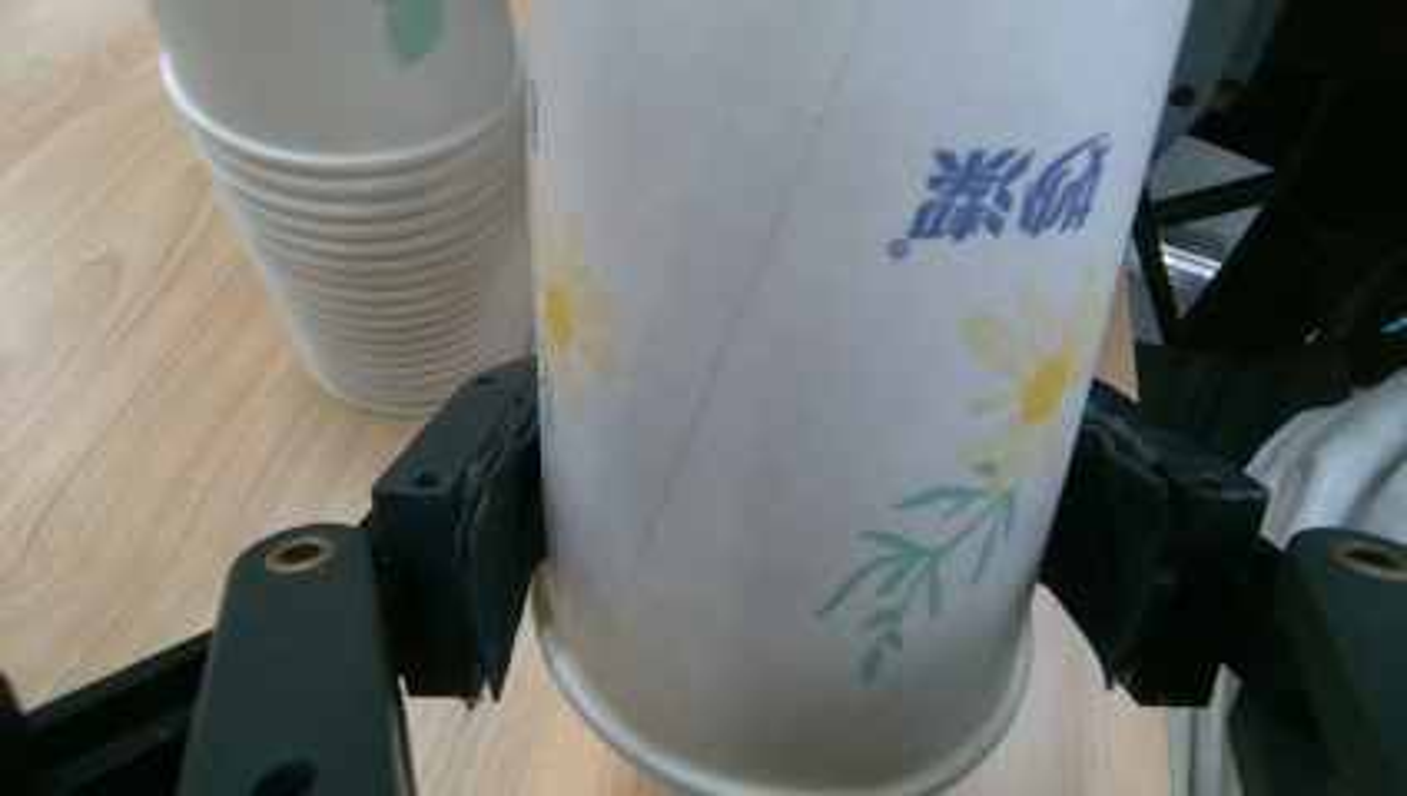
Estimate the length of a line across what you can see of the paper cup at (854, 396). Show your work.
Physical span ≈ 5.3 cm
Endpoints: (542, 396), (1083, 396)
Apparent span = 1083 - 542 = 541 px
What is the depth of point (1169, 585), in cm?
7.2
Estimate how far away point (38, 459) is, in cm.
19.1
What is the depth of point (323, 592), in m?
0.063
